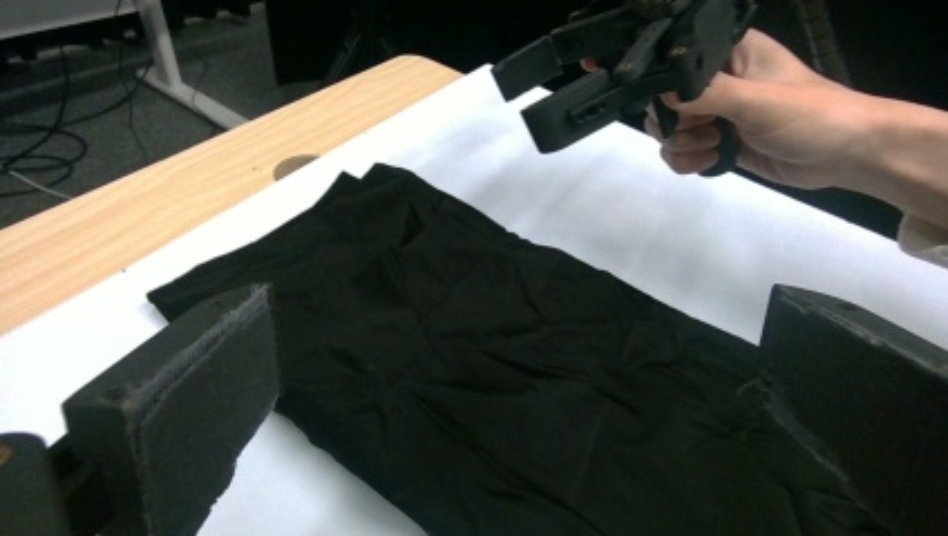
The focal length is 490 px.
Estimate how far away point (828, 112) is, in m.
0.23
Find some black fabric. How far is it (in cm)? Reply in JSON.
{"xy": [524, 398], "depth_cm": 24.6}
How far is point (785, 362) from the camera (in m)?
0.08
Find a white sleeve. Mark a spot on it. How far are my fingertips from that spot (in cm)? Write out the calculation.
Where the fingertips would meet: pixel (515, 300), depth ≈ 11.4 cm
White sleeve: pixel (922, 237), depth ≈ 26.5 cm
Forward = object depth - fingertip depth = 26.5 - 11.4 = 15.1 cm
Right of the fingertips ≈ 23.7 cm
Down from the fingertips ≈ -2.4 cm
Straight-line distance = √(forward² + right² + down²) = √(15.1² + 23.7² + (-2.4)²) = 28.2 cm
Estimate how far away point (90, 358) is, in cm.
22.6
